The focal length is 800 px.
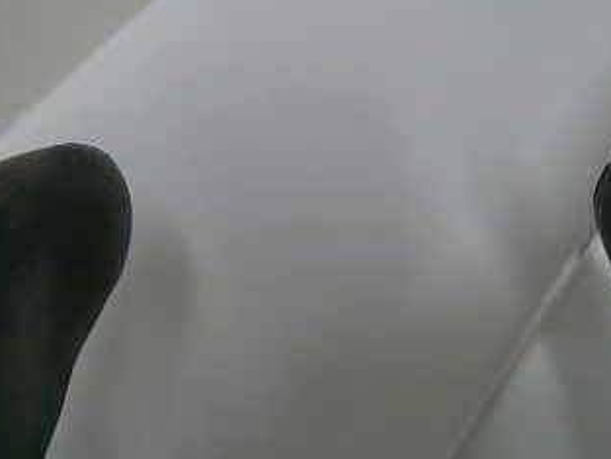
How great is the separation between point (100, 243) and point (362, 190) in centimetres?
6.4

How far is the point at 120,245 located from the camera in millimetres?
95

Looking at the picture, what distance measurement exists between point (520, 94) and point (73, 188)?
96 millimetres

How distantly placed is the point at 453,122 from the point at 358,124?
18 millimetres

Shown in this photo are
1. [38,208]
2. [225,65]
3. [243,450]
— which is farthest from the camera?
[225,65]

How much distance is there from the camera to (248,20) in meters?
0.17

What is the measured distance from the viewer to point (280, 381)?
0.406ft

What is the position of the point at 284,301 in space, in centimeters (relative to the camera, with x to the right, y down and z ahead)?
(-0.4, 1.2, 13.3)

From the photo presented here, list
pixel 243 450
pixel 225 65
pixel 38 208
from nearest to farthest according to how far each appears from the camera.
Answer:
pixel 38 208, pixel 243 450, pixel 225 65

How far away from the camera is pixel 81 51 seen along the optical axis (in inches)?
6.39

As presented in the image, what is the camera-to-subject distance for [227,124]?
0.15 meters

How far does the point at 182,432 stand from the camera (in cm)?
12.0

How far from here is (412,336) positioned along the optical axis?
4.95 inches

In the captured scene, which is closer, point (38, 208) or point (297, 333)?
point (38, 208)

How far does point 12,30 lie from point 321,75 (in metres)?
0.06

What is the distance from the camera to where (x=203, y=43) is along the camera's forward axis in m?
0.16

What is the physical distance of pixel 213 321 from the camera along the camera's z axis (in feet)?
0.43

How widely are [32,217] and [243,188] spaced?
0.07 m

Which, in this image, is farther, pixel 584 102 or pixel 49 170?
pixel 584 102

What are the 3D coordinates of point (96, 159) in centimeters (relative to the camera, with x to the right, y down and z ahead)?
(-2.6, -0.9, 9.5)

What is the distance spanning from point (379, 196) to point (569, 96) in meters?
0.04

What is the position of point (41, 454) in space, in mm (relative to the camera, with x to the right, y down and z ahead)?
(-25, 21, 77)
